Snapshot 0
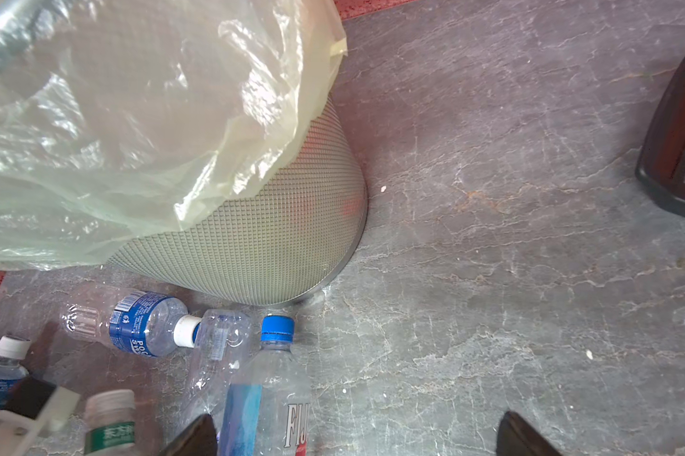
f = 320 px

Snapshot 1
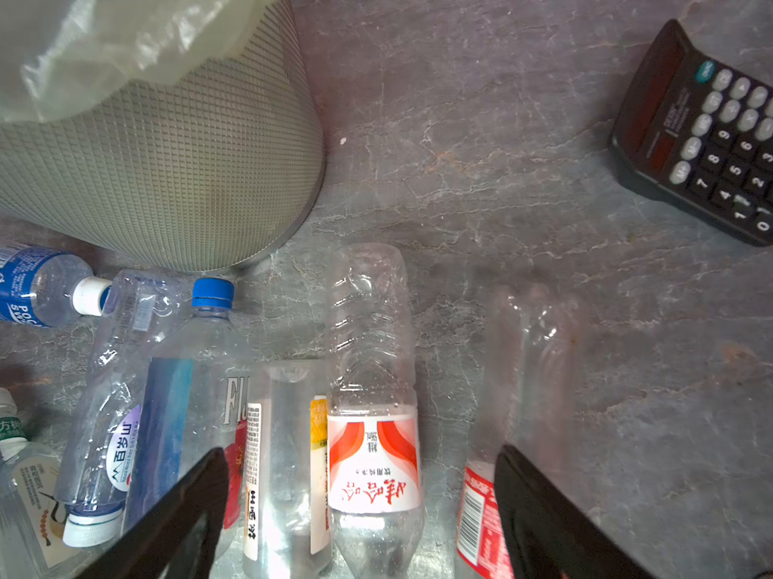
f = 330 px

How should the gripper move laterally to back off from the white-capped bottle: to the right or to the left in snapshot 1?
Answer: Right
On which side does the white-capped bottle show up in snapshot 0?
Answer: Left
